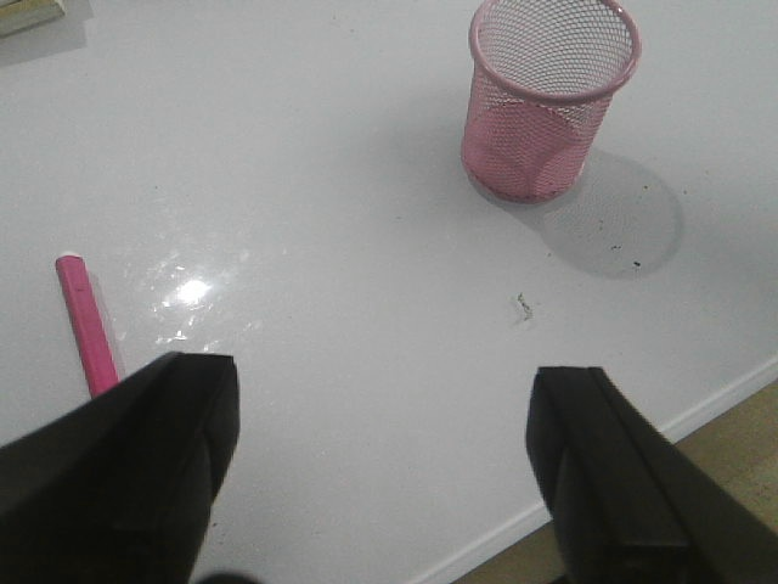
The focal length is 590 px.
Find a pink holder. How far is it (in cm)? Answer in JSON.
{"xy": [552, 60], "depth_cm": 36.0}
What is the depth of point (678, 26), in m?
0.453
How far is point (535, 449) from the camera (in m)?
0.106
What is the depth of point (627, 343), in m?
0.339
